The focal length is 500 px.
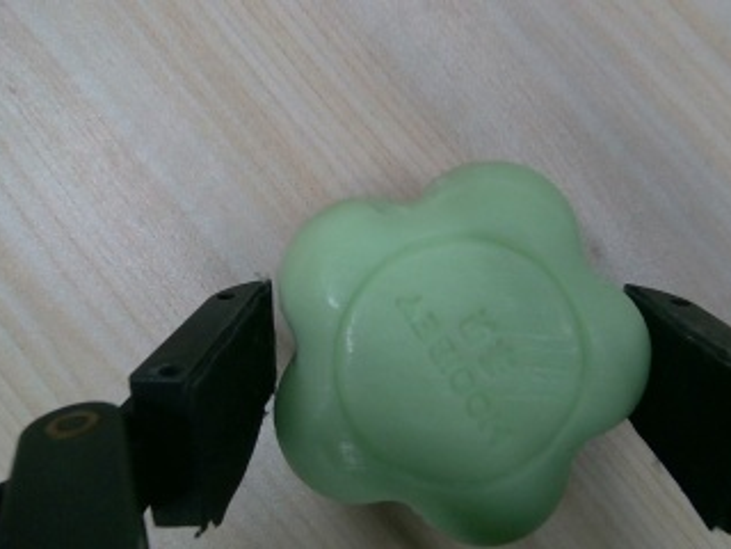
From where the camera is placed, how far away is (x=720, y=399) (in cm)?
6.5

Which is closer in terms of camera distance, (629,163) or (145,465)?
(145,465)

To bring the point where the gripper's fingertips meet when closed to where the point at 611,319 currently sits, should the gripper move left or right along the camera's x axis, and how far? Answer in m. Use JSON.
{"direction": "right", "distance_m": 0.020}

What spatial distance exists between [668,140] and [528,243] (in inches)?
2.64

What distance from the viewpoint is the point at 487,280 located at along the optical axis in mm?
66

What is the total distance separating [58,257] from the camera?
11.5 cm

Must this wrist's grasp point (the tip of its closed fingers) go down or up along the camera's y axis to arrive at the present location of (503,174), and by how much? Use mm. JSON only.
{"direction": "up", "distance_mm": 21}

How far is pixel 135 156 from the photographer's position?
0.113m

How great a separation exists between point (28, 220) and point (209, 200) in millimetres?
40

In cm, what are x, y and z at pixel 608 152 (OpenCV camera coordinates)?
(5.6, -2.8, 11.0)

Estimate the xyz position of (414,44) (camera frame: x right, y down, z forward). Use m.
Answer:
(0.011, -0.052, 0.111)

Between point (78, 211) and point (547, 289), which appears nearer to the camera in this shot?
point (547, 289)

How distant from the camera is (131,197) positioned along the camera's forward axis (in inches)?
4.47

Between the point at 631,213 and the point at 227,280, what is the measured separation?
0.093 meters

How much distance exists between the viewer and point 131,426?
0.066 metres

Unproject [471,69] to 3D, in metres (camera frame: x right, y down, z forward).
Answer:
(0.024, -0.046, 0.110)

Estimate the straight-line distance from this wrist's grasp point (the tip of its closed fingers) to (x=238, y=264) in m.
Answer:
0.045

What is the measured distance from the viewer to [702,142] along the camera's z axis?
109mm

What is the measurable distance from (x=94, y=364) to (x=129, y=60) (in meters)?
0.068

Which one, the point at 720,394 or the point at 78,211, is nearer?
the point at 720,394

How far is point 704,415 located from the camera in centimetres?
6.9

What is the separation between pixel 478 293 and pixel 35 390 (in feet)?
0.343

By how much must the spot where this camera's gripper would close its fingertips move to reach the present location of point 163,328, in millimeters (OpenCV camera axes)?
(-61, 6, 3)

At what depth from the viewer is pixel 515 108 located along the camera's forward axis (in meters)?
0.110

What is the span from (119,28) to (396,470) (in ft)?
0.360
